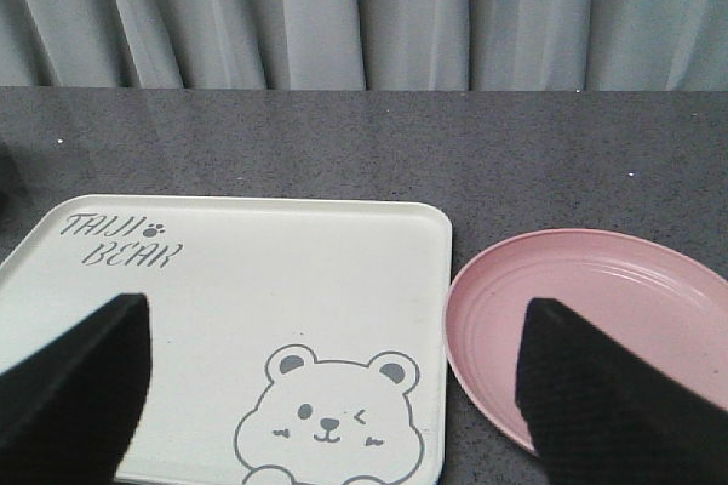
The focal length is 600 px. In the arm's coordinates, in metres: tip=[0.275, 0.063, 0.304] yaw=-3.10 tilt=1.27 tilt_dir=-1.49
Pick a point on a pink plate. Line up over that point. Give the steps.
Pink plate: pixel (653, 298)
Spot straight below the gripper: below the picture
Error right in the picture ≈ 0.196 m
Error up in the picture ≈ 0.209 m
Picture right, in the arm's axes = (cos(yaw), sin(yaw)) = (cos(-3.10), sin(-3.10)) = (-0.999, -0.042)
Picture up, in the arm's axes = (-sin(yaw), cos(yaw)) = (0.042, -0.999)
Move = error right × picture right + error up × picture up = 0.196 × (-0.999, -0.042) + 0.209 × (0.042, -0.999) = (-0.187, -0.217) m
New position = tip + move = (0.275, 0.063) + (-0.187, -0.217) = (0.088, -0.154) m
Distance to move = √((-0.187)² + (-0.217)²) = 0.286 m
Lined up to begin with (within 0.02 m)? 0.286 ≥ 0.02, so no
